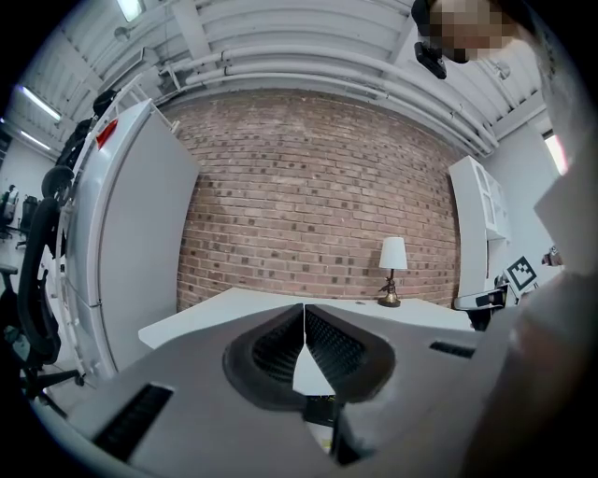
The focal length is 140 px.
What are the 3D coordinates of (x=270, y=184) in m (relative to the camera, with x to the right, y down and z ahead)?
(-0.186, -0.331, 0.839)

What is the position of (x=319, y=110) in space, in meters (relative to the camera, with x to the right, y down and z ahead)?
(0.157, -1.065, 0.941)

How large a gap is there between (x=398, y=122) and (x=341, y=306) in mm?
1698

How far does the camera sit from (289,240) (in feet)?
2.637

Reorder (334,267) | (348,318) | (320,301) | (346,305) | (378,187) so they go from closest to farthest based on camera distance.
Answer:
(348,318) → (346,305) → (320,301) → (334,267) → (378,187)

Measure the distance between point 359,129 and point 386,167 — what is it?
39.6cm

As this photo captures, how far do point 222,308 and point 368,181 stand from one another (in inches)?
42.62

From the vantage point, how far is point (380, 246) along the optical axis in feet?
2.713

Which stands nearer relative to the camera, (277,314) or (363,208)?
(277,314)

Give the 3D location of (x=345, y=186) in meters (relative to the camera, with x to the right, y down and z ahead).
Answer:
(0.291, -0.332, 0.862)

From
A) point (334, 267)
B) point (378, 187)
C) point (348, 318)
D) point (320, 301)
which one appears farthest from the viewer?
point (378, 187)

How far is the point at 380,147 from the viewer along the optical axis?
922mm

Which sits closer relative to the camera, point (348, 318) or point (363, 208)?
point (348, 318)

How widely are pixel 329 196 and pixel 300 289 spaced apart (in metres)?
0.587

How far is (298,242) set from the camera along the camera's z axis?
0.805 meters

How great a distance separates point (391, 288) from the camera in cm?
67.6

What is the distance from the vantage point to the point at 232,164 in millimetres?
845

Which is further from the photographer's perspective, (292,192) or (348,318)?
(292,192)

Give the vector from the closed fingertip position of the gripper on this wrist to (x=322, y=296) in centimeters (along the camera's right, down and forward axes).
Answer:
(12.2, 28.9, 66.3)

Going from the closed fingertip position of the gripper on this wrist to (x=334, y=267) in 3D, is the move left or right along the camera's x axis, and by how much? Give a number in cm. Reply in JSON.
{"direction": "right", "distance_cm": 19.3}

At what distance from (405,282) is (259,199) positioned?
110.8 cm

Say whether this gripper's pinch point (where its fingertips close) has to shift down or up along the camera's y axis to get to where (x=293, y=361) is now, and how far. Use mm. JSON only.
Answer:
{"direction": "down", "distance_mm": 30}

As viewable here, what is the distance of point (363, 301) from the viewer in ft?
2.433

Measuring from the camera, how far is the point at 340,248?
31.99 inches

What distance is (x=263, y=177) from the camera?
2.763ft

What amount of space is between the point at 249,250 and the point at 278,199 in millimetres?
353

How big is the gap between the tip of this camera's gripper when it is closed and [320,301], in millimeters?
688
